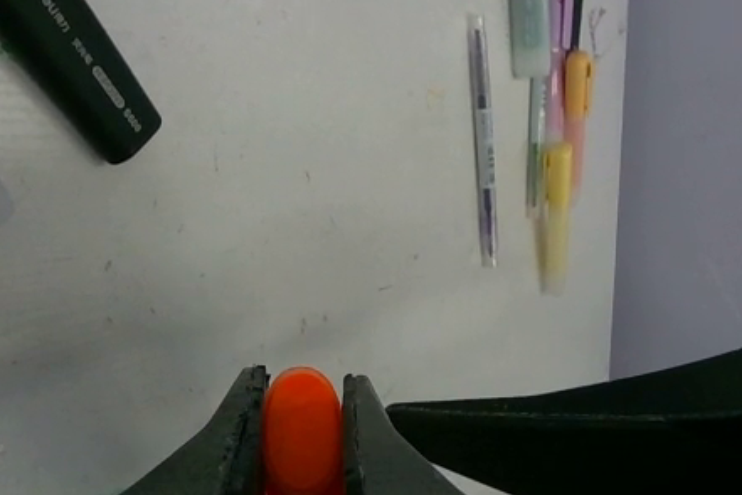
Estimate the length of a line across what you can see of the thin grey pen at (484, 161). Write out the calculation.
Real size: about 15.4 cm
Edge pixels: (476, 15), (491, 266)
Size in the image = sqrt((491 - 476)^2 + (266 - 15)^2) = 251 px
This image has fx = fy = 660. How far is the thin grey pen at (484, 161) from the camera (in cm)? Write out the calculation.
Depth = focal length * real size / size in the image = 660 * 15.4 / 251 = 40.5 cm
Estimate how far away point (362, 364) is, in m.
0.33
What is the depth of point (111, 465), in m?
0.22
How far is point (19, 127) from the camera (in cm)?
18.7
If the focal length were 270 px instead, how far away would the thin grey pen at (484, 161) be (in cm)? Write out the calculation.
Depth = focal length * real size / size in the image = 270 * 15.4 / 251 = 16.6 cm
